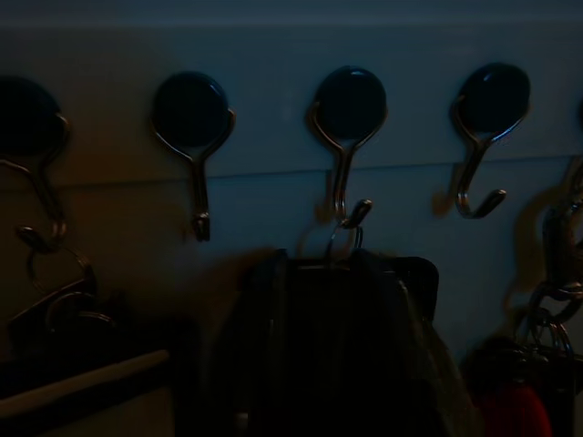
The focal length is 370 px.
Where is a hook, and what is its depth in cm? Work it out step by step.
Position in the image: (490, 105)
Edge pixels: (462, 216), (501, 63)
Apparent size = √((501 − 462)² + (216 − 63)²) = 158 px
Real size ≈ 4.7 cm
Distance from the camera = focal length × real size / apparent size = 370 × 4.7 / 158 = 11.0 cm
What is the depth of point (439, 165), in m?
0.117
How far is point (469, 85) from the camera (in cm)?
10.5
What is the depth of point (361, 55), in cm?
9.9
